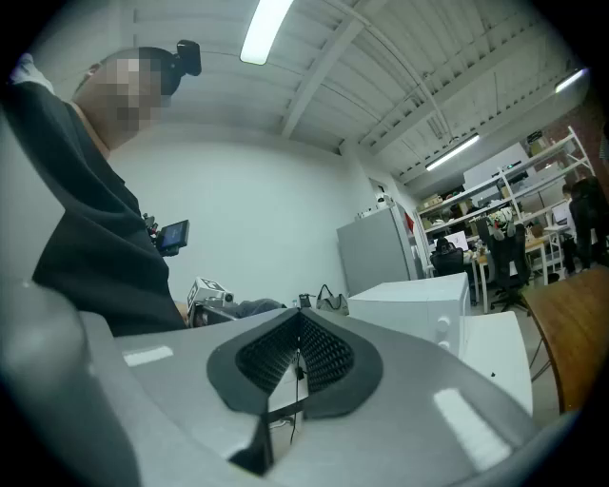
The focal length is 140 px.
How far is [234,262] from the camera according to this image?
36.26 inches

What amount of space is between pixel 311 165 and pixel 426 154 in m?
2.650

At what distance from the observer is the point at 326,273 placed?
1235 millimetres

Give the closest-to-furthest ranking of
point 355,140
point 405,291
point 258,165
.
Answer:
point 405,291 → point 258,165 → point 355,140

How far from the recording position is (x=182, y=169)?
0.893 meters

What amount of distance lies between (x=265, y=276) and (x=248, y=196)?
25.59 inches

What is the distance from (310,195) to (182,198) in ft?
3.674

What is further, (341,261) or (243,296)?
(341,261)

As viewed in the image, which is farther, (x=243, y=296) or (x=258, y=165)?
(x=258, y=165)

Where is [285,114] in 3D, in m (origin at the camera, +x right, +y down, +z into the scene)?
(-0.198, -1.389, 1.297)

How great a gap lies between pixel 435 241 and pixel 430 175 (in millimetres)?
1542

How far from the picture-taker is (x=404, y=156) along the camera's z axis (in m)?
2.245

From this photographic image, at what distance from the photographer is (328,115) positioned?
143.7cm

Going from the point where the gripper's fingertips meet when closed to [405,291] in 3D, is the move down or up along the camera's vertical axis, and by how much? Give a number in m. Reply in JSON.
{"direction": "down", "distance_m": 0.145}

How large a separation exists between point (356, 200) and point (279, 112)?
139.3 centimetres

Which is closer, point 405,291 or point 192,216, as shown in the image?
point 405,291

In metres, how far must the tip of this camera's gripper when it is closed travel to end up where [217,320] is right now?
0.190

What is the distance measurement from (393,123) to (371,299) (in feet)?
7.923

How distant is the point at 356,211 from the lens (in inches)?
66.74

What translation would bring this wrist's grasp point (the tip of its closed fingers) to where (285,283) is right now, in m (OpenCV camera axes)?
(-0.126, 0.275, 0.937)

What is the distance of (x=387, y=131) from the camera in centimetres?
169.5

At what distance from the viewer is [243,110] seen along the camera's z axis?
3.842 ft

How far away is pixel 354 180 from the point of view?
68.97 inches

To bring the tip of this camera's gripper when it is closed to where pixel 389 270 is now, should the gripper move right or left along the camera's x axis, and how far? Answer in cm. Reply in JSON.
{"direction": "right", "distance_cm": 60.3}

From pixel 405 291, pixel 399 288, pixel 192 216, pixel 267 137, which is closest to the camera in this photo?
pixel 405 291

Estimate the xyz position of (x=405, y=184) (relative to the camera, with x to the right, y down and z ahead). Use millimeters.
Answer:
(2489, -1365, 2969)

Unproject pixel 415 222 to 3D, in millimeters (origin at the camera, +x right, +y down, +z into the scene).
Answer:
(2339, -374, 2581)
